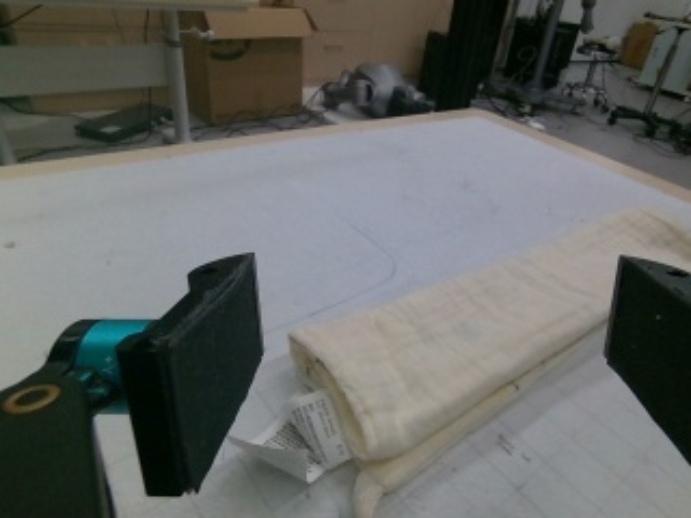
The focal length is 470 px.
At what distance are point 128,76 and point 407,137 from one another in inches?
62.74

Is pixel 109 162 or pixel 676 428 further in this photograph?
pixel 109 162

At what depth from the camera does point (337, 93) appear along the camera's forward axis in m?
2.63

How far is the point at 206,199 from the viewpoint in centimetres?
35.0

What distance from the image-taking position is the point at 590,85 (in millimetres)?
3429

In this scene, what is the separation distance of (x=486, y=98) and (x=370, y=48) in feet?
3.26

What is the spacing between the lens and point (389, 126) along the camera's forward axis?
533 mm

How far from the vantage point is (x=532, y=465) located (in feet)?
0.60

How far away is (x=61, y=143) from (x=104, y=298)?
6.878 feet

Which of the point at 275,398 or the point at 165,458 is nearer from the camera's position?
the point at 165,458

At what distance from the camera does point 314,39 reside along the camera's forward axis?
8.954 feet

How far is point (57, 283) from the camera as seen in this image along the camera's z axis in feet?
0.85

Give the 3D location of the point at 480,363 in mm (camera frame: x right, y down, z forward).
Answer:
(60, 46, 202)

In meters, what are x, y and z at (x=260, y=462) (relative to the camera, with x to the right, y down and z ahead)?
(-0.032, 0.077, 0.180)

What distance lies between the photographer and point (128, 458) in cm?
17.9

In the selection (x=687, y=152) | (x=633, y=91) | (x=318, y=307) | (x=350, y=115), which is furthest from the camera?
(x=633, y=91)

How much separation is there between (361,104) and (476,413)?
2.50 meters

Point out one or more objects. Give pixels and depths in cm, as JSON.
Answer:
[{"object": "small white label", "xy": [303, 430], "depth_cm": 18.3}, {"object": "cloth", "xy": [493, 333], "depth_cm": 21.9}]
